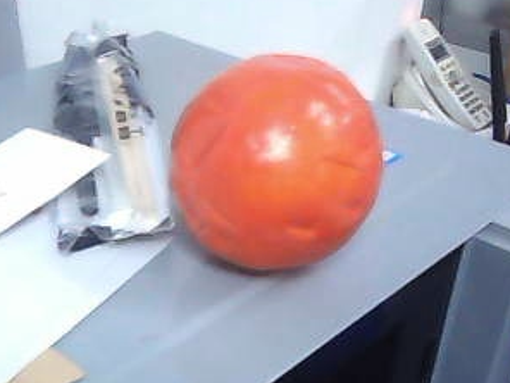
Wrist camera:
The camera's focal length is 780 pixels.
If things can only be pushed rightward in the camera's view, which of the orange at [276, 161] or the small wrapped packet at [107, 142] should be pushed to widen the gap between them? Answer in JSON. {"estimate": "the orange"}
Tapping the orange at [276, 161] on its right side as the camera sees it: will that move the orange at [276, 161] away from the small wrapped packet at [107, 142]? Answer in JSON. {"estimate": "no"}
